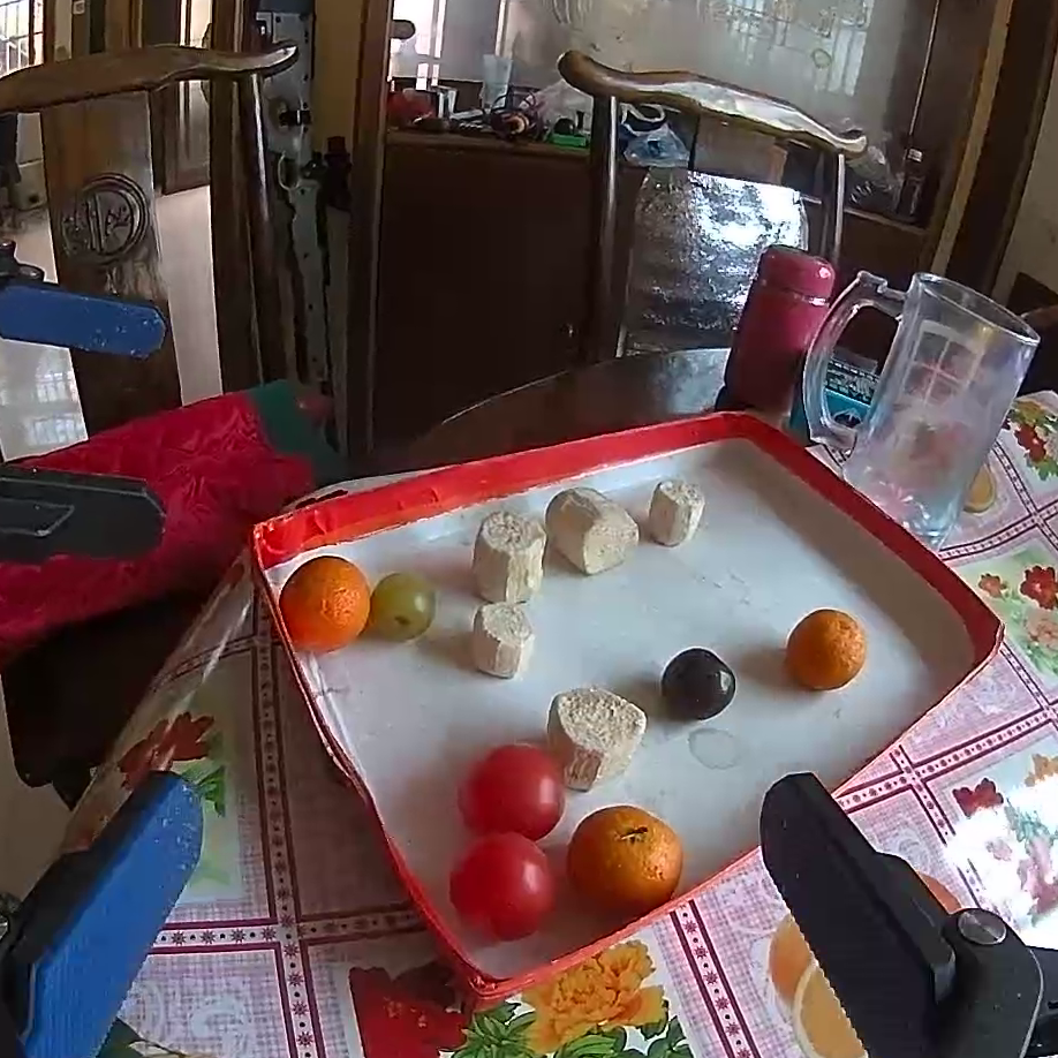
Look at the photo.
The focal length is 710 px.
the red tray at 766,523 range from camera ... 0.360 m
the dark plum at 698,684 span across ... 0.030 m
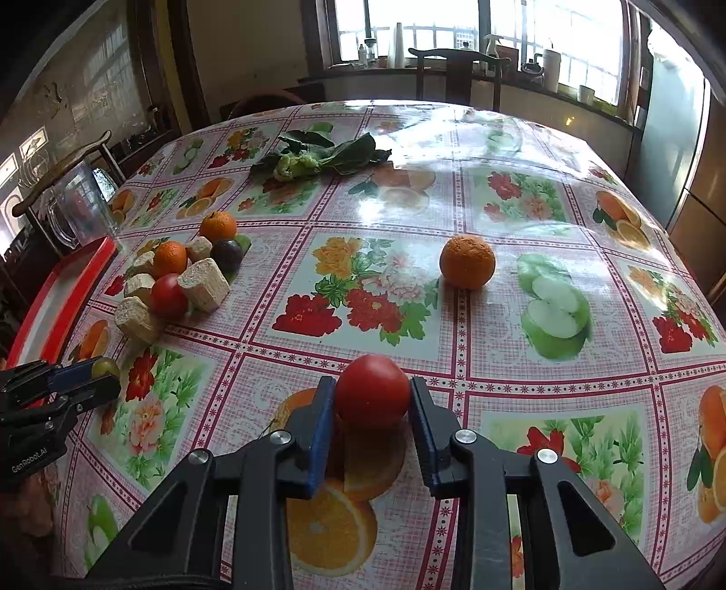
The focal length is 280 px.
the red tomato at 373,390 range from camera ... 0.103 m
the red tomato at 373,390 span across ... 0.029 m
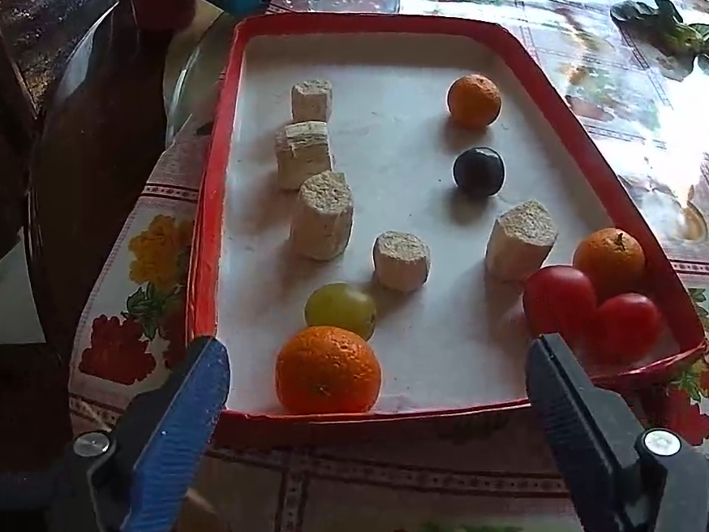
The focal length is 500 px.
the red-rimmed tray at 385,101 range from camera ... 0.325 m
